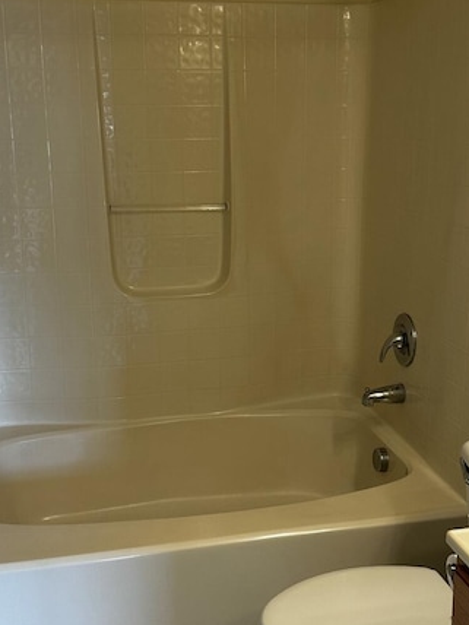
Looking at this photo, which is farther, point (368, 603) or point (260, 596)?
point (260, 596)

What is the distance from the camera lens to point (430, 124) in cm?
251

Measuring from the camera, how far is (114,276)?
9.84 feet

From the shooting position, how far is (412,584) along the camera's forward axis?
6.20ft

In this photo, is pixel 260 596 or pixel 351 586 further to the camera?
pixel 260 596

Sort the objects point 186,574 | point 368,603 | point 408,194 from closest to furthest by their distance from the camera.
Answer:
1. point 368,603
2. point 186,574
3. point 408,194

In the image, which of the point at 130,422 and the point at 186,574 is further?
the point at 130,422

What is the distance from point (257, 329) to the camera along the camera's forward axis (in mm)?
3169

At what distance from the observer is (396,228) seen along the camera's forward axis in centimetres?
280

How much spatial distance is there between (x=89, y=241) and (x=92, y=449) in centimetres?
70

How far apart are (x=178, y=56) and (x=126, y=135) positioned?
12.1 inches

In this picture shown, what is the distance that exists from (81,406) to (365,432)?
3.19 ft

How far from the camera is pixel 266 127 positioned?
9.86 ft

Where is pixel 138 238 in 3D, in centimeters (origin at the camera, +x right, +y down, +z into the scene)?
(-32, -25, 300)

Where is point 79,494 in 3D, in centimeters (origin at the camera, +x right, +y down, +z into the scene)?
(-52, 61, 301)

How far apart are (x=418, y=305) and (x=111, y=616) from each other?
48.7 inches

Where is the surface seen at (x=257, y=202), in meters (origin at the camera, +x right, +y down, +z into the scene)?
(0.08, -0.38, 3.07)

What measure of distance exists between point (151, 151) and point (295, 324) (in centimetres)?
81

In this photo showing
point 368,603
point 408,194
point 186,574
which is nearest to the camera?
point 368,603

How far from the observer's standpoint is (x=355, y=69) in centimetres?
301

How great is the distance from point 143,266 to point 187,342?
31 cm

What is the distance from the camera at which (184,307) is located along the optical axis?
10.1 feet

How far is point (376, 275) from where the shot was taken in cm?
302
